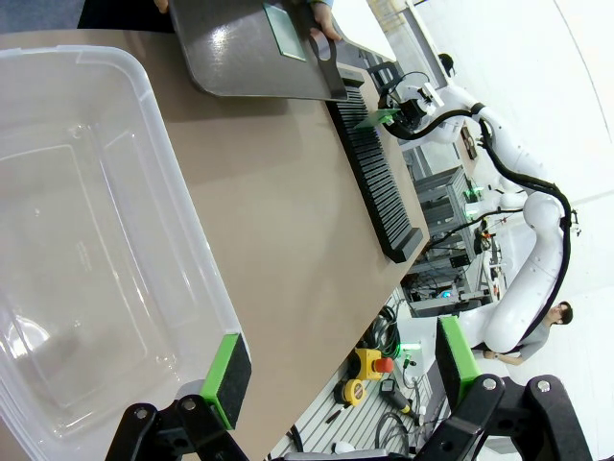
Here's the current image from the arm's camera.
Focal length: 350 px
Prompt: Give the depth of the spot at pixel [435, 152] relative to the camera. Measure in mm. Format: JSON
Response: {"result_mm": 3191}

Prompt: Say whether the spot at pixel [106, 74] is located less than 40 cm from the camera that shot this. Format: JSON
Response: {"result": true}

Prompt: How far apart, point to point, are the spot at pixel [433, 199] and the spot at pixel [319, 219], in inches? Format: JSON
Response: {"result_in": 79.4}

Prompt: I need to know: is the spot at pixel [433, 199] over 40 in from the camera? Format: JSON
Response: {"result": true}

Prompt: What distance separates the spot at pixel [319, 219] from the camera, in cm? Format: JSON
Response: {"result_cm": 62.5}

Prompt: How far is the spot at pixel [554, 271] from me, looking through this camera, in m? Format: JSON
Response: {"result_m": 0.726}

